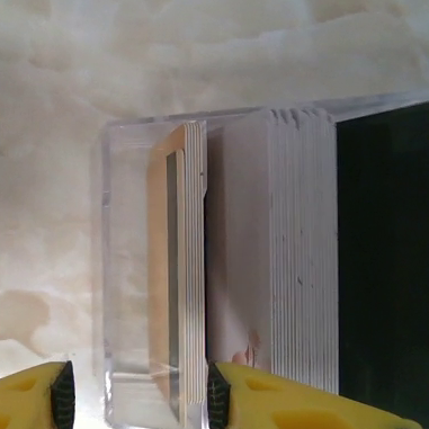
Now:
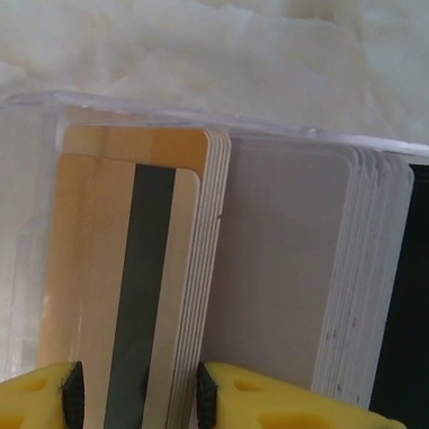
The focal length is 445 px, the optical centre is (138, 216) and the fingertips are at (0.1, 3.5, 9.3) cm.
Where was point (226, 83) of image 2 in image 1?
[275, 86]
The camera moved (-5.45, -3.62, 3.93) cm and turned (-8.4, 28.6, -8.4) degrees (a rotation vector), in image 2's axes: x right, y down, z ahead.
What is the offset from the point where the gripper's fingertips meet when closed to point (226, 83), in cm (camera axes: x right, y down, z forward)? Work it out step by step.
In image 1: (275, 86)
Lens distortion: small
Without the rotation = (275, 86) rotated by (8.4, -28.6, 8.4) degrees = (72, 22)
Shift in x = 72 - 226 = -154 px
Pixels from centre = 72 - 138 = -66 px
Depth = (focal length * move right - pixels from centre * move ahead) / shift = (445 * (-5.45) - (-66) * 3.93) / (-154) = (-2425.25 - (-259.38)) / (-154) = -2165.87 / (-154) = 14.1 cm
Right of the camera = (x - centre x) * depth / focal length = (226 - 138) * 14.1 / 445 = 2.8 cm
Down from the camera = (y - centre y) * depth / focal length = (83 - 216) * 14.1 / 445 = -4.2 cm
Offset = (right, down, depth) - fingertips = (2.8, -4.2, 14.1) - (0.1, 3.5, 9.3) = (2.7, -7.7, 4.8) cm
Would closing now pinch that exact spot? no
